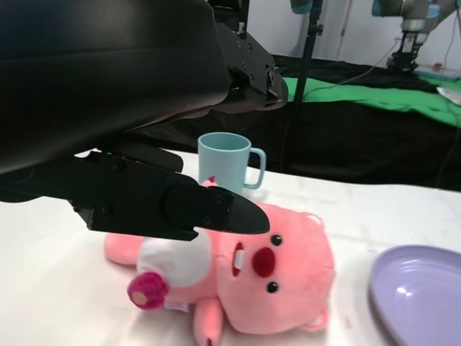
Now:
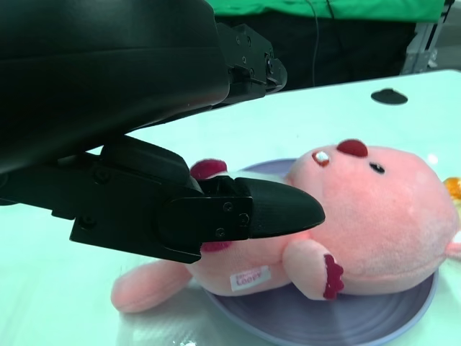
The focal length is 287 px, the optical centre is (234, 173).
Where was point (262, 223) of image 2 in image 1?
on the gripper
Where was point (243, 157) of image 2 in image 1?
[391, 235]
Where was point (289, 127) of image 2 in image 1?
[433, 222]
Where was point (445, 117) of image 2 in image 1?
out of view
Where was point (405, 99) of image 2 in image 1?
out of view
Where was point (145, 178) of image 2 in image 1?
on the gripper
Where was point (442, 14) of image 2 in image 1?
out of view
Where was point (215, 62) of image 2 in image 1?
on the gripper
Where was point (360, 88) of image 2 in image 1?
out of view
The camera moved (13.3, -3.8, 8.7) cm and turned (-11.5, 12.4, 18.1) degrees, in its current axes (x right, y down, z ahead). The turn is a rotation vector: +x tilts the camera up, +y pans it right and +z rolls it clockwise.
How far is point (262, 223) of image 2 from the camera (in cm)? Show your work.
In image 1: it moves with the camera, so can't triangulate
Estimated depth: about 11.1 cm
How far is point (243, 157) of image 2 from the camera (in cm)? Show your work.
In image 1: (391, 235)
Lens distortion: small
With the camera's turn undone = (391, 235) rotated by (11.5, -12.4, -18.1) degrees = (319, 137)
Disparity in x = 319 - 243 = 76 px
Pixels from centre = 319 - 234 = 85 px
Depth = (focal length * move right - pixels from centre * move ahead) / disparity = (287 * 13.3 - 85 * 8.7) / 76 = (3817.1 - 739.5) / 76 = 3077.6 / 76 = 40.5 cm
